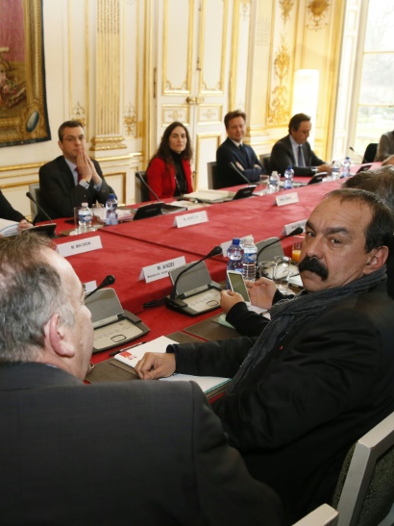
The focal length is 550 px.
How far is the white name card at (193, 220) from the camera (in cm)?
309.2
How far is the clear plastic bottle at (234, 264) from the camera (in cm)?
240.4
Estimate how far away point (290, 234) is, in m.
2.541
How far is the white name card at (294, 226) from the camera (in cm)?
287.7
